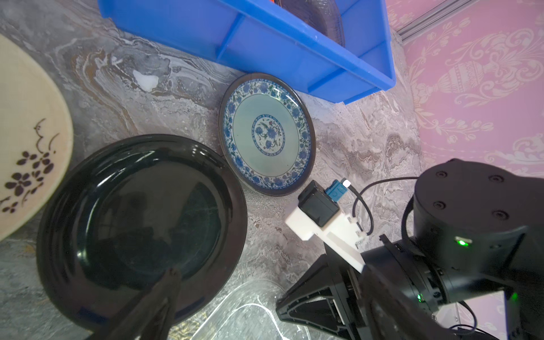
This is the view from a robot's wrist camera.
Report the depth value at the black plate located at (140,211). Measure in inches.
About 6.4 in
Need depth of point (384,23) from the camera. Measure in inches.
About 11.8 in
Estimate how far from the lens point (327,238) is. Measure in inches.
About 6.9 in
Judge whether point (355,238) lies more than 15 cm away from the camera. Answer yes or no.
Yes
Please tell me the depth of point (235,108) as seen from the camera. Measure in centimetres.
About 23.3 cm
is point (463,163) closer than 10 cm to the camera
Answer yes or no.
No
